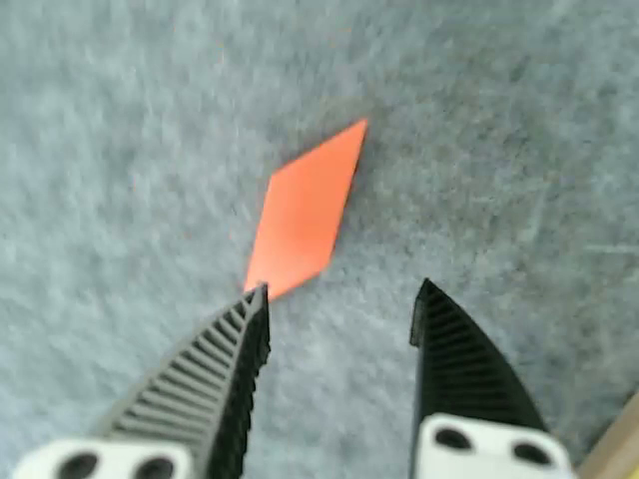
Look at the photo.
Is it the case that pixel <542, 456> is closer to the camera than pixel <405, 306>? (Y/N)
Y.

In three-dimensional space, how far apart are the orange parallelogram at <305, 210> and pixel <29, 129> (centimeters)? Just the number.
9.5

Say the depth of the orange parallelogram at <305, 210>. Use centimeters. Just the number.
14.3

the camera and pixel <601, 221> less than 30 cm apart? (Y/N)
Y.

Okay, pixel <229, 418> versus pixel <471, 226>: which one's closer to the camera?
pixel <229, 418>

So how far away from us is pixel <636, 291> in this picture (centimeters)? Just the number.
15.6

